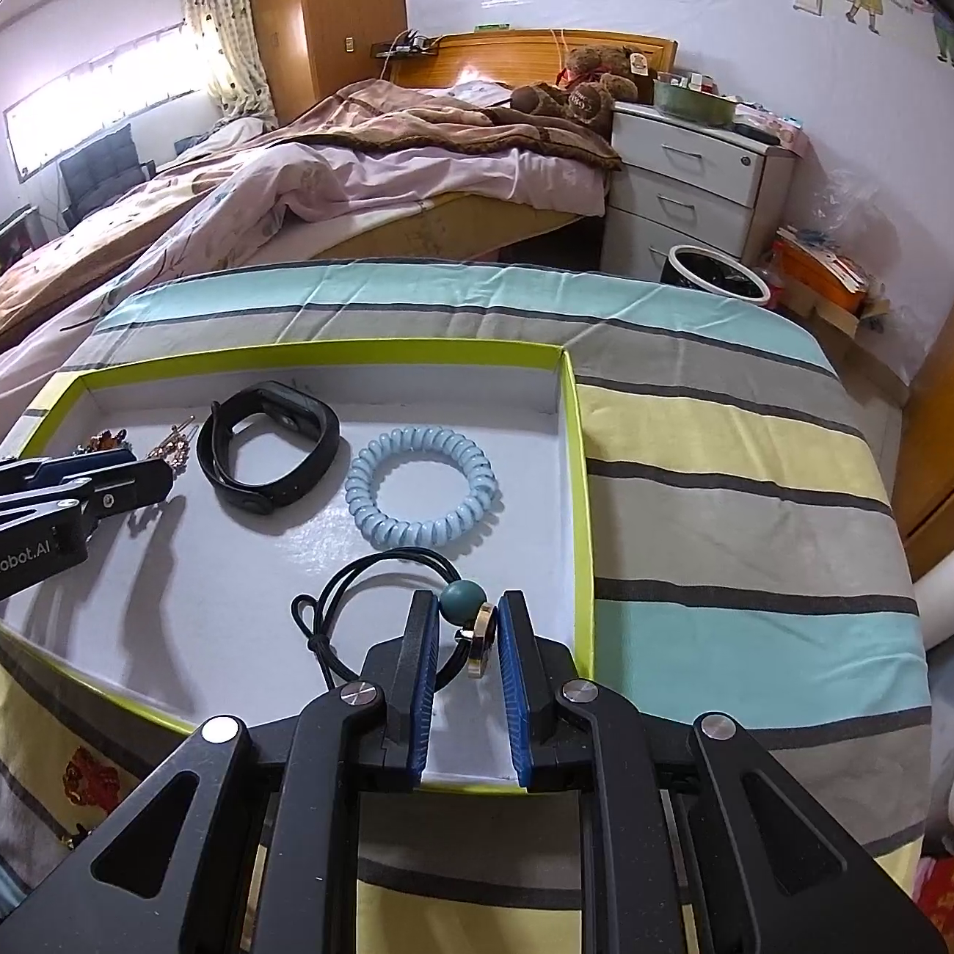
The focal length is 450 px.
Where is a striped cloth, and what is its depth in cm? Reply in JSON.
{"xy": [754, 588], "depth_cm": 13.6}
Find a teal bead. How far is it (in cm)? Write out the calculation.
Pixel: (461, 601)
Edges: (449, 622), (472, 581)
Span in the image = √((472 − 449)² + (622 − 581)²) = 47 px
Real span ≈ 1.3 cm
Depth = focal length × real span / span in the image = 450 × 1.3 / 47 = 12.4 cm
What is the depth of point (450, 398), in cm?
18.5
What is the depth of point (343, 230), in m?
0.66
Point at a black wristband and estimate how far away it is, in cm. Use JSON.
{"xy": [298, 412], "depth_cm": 17.4}
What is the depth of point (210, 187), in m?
0.83
